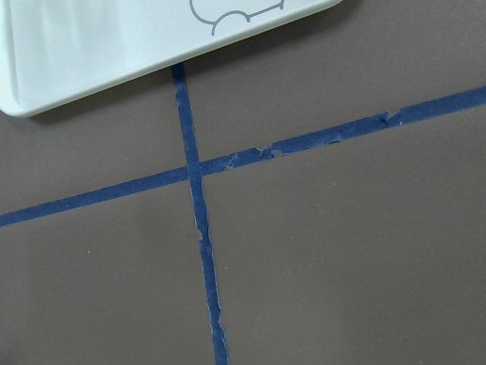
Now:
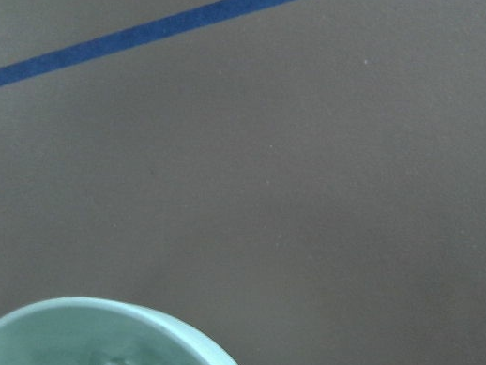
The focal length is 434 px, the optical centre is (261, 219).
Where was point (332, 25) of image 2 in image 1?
[74, 230]
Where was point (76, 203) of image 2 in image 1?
out of view
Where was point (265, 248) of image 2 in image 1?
[45, 350]
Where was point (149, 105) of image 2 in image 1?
out of view
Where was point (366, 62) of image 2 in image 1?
[88, 252]
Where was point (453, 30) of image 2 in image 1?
[124, 239]
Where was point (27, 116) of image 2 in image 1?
out of view
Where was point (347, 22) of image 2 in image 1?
[80, 229]
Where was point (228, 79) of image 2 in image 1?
[29, 254]
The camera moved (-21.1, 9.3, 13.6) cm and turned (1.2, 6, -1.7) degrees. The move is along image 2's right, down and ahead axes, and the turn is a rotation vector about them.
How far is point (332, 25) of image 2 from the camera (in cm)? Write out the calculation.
In image 1: (74, 230)
Lens distortion: small
With the camera's turn undone = (74, 230) rotated by (-1.2, -6, 1.7) degrees = (17, 233)
Disparity in x = 17 - 332 = -315 px
Pixels from centre = 17 - 261 = -244 px
Depth = (focal length * move right - pixels from centre * move ahead) / disparity = (434 * (-21.1) - (-244) * 13.6) / (-315) = (-9157.4 - (-3318.4)) / (-315) = -5839 / (-315) = 18.5 cm
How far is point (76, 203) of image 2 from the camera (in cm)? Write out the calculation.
In image 1: out of view, so can't triangulate
Estimated depth ≈ 21.2 cm
